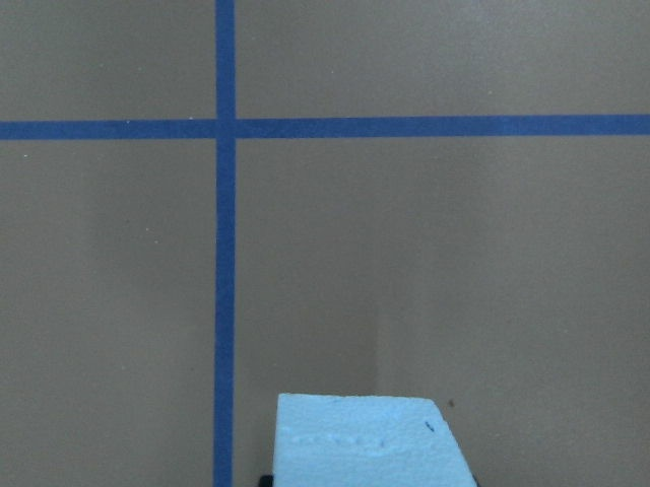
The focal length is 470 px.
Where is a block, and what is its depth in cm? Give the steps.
Location: (335, 440)
Opposite edges: (275, 440), (455, 440)
Apparent size = 455 - 275 = 180 px
Actual size ≈ 5.8 cm
Depth = focal length · actual size / apparent size = 470 · 5.8 / 180 = 15.1 cm
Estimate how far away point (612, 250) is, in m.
0.223
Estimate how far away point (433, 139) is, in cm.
23.0
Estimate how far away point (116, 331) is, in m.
0.244
